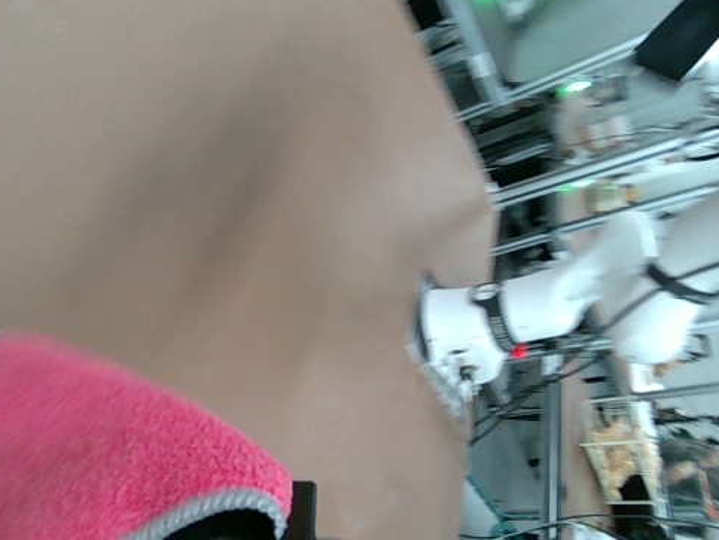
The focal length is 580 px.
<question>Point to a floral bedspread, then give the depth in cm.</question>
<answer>not found</answer>
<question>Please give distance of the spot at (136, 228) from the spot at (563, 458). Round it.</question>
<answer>approximately 151 centimeters</answer>
